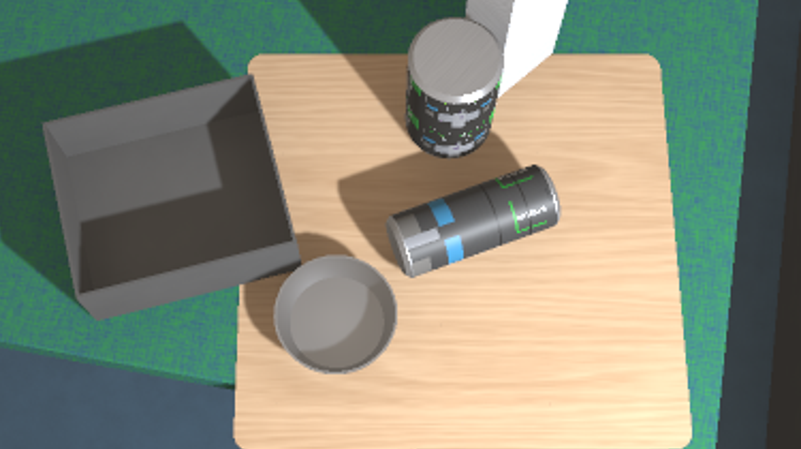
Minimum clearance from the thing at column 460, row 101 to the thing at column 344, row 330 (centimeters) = 12
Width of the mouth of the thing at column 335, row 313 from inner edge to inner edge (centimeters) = 9
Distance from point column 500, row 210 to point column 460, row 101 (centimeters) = 9
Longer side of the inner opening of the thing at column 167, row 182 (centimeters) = 17
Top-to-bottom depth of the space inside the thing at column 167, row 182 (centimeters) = 6
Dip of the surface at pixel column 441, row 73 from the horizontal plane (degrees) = 0
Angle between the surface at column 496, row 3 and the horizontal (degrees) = 90
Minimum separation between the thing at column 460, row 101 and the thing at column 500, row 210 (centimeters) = 4
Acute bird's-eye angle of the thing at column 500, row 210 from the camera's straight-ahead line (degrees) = 66
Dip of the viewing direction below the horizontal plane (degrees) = 69
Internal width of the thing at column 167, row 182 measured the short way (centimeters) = 14
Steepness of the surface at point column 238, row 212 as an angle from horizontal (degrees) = 0
